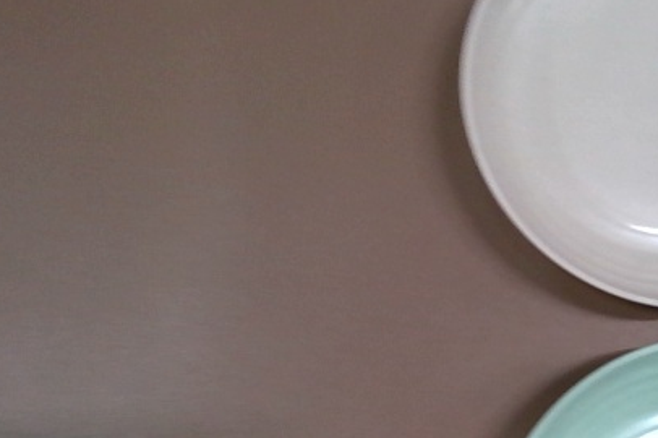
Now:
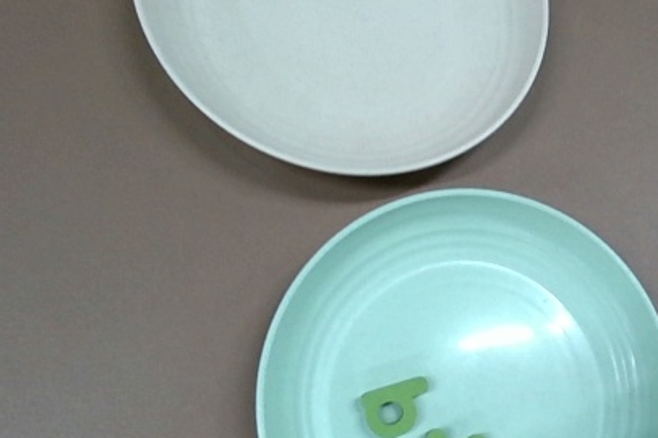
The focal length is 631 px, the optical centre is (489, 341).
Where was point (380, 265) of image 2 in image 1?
[635, 395]
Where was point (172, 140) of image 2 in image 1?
[455, 218]
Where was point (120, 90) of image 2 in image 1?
[417, 159]
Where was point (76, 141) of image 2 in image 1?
[367, 204]
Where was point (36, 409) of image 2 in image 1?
out of view
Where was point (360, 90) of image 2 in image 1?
[650, 200]
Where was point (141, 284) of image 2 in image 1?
[396, 360]
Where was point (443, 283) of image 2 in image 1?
out of view
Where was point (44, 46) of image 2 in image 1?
[359, 105]
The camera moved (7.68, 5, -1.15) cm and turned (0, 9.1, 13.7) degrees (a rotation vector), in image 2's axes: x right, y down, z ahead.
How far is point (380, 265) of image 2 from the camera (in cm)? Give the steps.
Same point in image 1: (635, 395)
Lens distortion: small
With the camera's turn undone = (635, 395) rotated by (0, -9.1, -13.7) degrees = (542, 370)
Shift in x = 542 − 380 = 162 px
Pixels from centre = 542 − 489 = 53 px
Depth = (focal length × move right − pixels from centre × move ahead) ÷ shift = (631 × 7.68 − 53 × (-1.15)) ÷ 162 = (4846.08 − (-60.95)) ÷ 162 = 4907.03 ÷ 162 = 30.3 cm
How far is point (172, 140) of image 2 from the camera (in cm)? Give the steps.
Same point in image 1: (455, 218)
Lens distortion: small
With the camera's turn undone = (455, 218) rotated by (0, -9.1, -13.7) degrees = (324, 239)
Shift in x = 324 − 172 = 152 px
Pixels from centre = 324 − 489 = -165 px
Depth = (focal length × move right − pixels from centre × move ahead) ÷ shift = (631 × 7.68 − (-165) × (-1.15)) ÷ 152 = (4846.08 − 189.75) ÷ 152 = 4656.33 ÷ 152 = 30.6 cm
